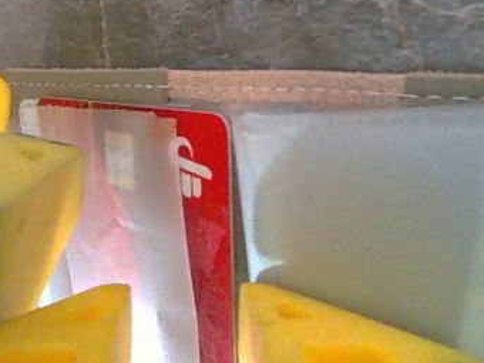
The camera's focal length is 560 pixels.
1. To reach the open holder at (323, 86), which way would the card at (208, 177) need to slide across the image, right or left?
right
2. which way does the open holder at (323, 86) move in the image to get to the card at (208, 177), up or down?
down
